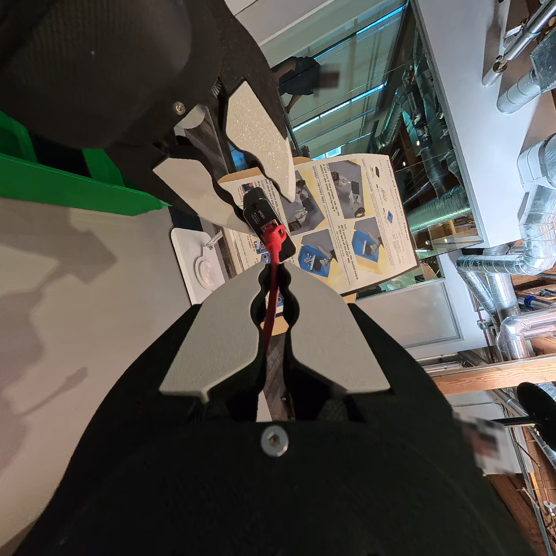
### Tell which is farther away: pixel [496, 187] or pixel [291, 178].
pixel [496, 187]

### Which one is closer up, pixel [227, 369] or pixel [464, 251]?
pixel [227, 369]

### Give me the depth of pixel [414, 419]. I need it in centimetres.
about 5.8 cm

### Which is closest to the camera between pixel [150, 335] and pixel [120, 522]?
pixel [120, 522]

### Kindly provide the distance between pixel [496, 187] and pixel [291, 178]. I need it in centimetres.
about 305.6 cm

